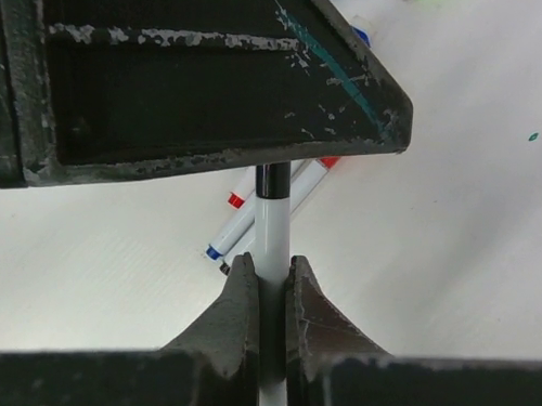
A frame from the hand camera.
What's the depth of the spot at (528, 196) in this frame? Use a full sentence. The depth of the spot at (528, 196) is 19.7 centimeters.
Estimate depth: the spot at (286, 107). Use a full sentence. Measured from the camera, the spot at (286, 107) is 9.9 centimeters away.
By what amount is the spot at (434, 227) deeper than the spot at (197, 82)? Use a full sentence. The additional distance from the camera to the spot at (434, 227), beyond the spot at (197, 82), is 11.8 centimeters.
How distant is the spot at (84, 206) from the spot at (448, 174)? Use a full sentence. From the spot at (448, 174) to the spot at (84, 206) it is 20.3 centimeters.
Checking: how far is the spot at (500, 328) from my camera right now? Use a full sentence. The distance from the camera to the spot at (500, 328) is 19.0 centimeters.
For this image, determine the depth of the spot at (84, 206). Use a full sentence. The spot at (84, 206) is at a depth of 27.9 centimeters.
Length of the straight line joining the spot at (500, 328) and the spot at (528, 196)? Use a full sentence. Measured in 3D, the distance from the spot at (500, 328) to the spot at (528, 196) is 5.7 centimeters.
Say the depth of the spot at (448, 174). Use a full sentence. From the viewpoint of this photo, the spot at (448, 174) is 21.1 centimeters away.
